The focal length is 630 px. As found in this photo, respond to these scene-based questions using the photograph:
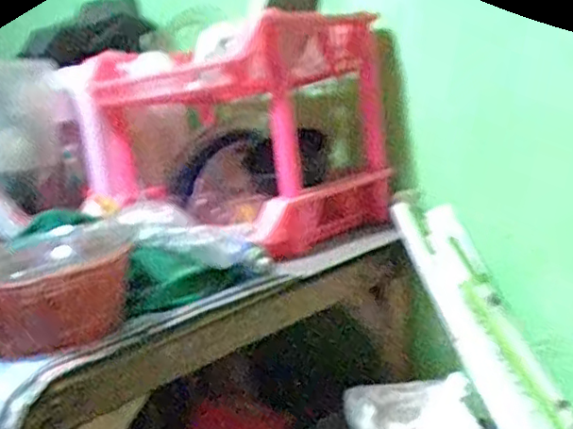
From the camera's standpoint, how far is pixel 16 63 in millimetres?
1048

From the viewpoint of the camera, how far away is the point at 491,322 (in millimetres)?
936

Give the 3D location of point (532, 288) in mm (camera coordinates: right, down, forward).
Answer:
(376, 112, 970)

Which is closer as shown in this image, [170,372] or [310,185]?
[170,372]

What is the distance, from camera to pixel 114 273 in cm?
71.5

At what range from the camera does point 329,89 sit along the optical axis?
1.144 meters

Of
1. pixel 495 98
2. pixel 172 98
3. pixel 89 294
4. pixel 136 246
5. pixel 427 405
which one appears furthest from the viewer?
pixel 172 98

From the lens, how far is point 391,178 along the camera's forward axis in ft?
3.478

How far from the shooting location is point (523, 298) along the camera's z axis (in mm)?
974

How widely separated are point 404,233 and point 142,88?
52.2 cm

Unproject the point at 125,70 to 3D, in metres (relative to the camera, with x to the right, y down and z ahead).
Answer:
(-0.268, -0.239, 1.051)

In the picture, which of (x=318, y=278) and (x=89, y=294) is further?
(x=318, y=278)

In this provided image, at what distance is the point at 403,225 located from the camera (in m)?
0.997

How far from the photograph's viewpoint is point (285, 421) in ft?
3.383

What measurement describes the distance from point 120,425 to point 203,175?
495 millimetres

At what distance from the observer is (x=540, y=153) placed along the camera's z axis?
926mm

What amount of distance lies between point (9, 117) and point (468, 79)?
2.604 feet

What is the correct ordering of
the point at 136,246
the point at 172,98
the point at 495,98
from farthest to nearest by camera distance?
the point at 172,98 > the point at 495,98 > the point at 136,246

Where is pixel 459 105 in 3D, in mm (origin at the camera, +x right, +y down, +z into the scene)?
(260, -165, 960)

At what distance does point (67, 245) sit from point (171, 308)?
6.02 inches

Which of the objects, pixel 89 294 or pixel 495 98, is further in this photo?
pixel 495 98

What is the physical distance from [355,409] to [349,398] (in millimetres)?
23

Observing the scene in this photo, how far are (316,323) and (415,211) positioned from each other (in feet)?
0.775
